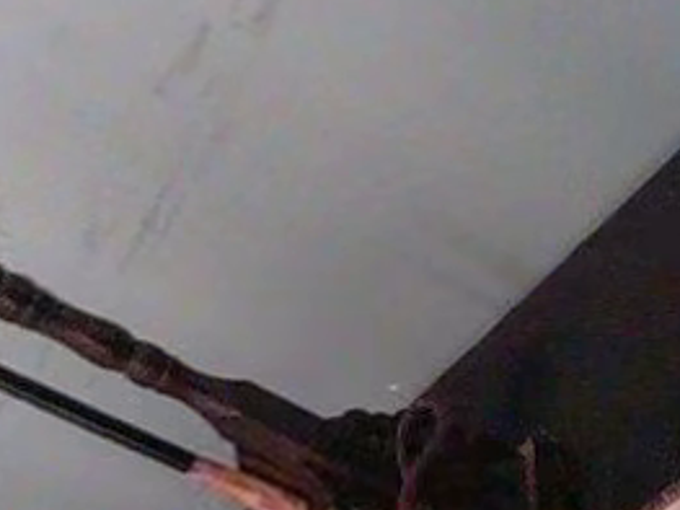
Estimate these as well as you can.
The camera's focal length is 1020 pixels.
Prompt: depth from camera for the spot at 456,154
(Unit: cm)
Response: approx. 42.9 cm

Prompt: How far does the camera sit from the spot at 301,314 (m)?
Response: approx. 0.491 m

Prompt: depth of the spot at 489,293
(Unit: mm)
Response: approx. 474 mm

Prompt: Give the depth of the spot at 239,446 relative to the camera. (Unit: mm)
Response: approx. 296 mm

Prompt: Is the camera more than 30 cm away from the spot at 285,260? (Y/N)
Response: Y

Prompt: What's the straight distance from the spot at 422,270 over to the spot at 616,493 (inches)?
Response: approx. 6.2 in

